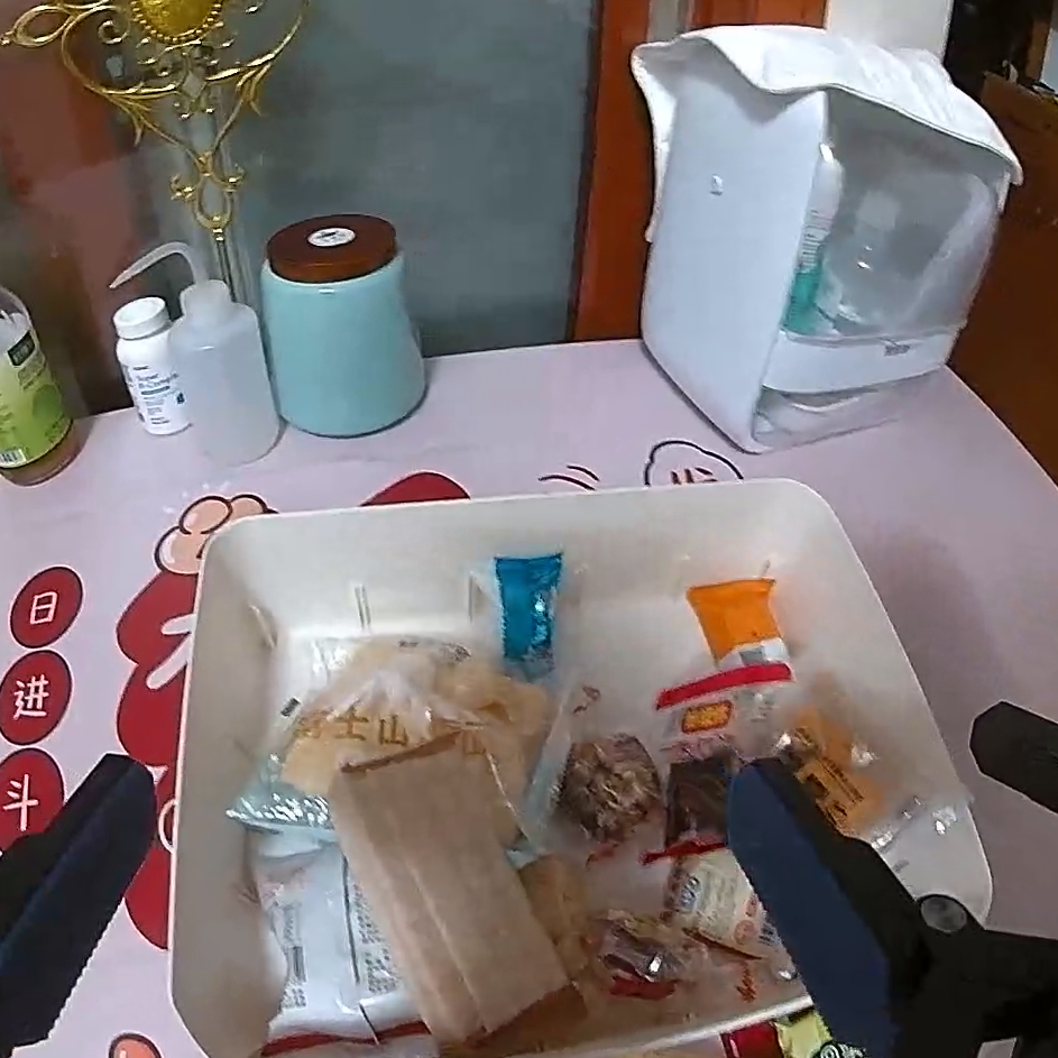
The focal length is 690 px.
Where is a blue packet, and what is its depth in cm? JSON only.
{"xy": [532, 608], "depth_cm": 33.3}
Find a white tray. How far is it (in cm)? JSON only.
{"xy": [518, 511], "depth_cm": 32.2}
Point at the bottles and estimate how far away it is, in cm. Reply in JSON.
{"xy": [5, 376], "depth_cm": 38.9}
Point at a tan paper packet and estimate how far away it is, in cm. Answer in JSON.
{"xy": [440, 903], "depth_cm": 22.3}
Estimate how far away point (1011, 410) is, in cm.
141.6
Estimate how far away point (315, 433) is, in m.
0.472
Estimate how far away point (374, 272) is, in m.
0.396
